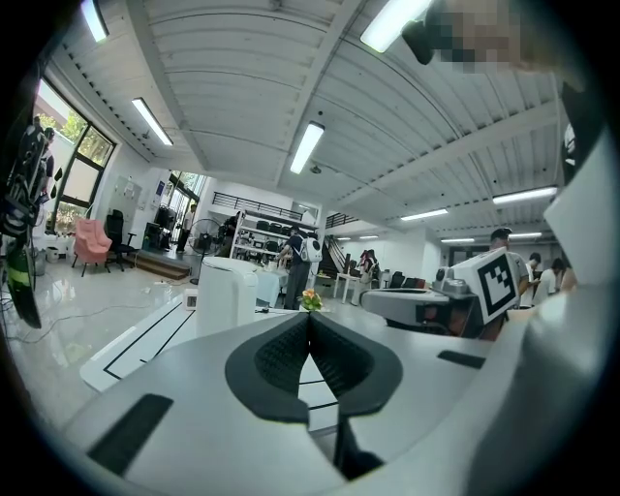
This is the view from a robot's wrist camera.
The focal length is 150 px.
Which has the larger distance to the camera, point (388,179) or point (256,173)? point (256,173)
Which has the larger distance to the camera, point (322,193) or point (229,119)? point (322,193)
Which has the larger distance to the camera, point (213,164) or point (181,291)? point (213,164)
What is the true 3D distance from point (213,164) to point (322,193) in feet? 9.6
Straight-line distance, point (256,173) to point (388,179) in feet? 9.8
